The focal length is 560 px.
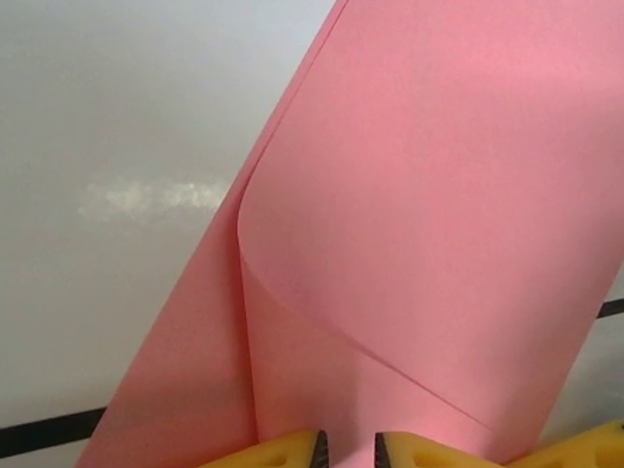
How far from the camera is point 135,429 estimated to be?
78 millimetres

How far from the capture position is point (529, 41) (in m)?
0.109

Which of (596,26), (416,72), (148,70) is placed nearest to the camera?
(148,70)

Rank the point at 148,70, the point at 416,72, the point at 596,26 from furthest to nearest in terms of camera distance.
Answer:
the point at 596,26 > the point at 416,72 > the point at 148,70

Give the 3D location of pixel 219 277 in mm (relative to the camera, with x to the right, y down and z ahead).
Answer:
(-13, 6, 82)

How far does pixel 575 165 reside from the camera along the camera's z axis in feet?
0.400

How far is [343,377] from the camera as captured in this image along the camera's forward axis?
9.5 cm

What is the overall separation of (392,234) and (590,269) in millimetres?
63

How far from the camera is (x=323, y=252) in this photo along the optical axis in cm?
9.0

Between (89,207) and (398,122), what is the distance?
0.051m

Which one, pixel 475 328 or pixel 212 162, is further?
pixel 475 328

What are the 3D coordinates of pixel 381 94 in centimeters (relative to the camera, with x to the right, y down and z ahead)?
(1.2, -2.3, 9.2)

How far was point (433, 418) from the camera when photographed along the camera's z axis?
108 mm

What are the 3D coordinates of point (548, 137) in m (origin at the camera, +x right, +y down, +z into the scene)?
(0.050, -0.021, 0.116)

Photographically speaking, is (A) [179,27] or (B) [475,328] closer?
(A) [179,27]

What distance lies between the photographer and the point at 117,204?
73 millimetres

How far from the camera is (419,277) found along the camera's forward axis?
0.101 m

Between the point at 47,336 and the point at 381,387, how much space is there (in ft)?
0.184

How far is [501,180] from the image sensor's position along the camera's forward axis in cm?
11.0

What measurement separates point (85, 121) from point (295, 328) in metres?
0.043

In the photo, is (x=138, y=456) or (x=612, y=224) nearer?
(x=138, y=456)

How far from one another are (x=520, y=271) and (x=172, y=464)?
7.8 cm

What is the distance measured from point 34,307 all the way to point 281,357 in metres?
0.036
